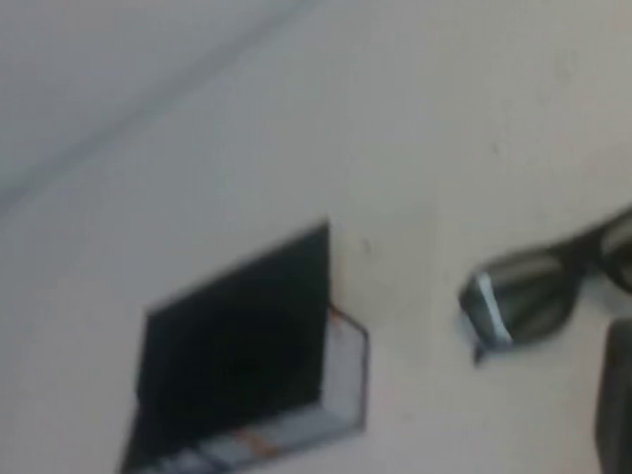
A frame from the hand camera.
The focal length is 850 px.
* **distance from camera to the spot at (31,14):** 78 cm
* **camera-to-spot at (31,146) distance:** 92 cm
* **depth reading for the spot at (79,34):** 80 cm
* **the spot at (402,455) z distance from camera:** 43 cm
* **range to the spot at (201,243):** 68 cm
* **sensor-to-spot at (495,183) distance:** 49 cm
* **dist the spot at (79,34) to the spot at (495,183):** 48 cm
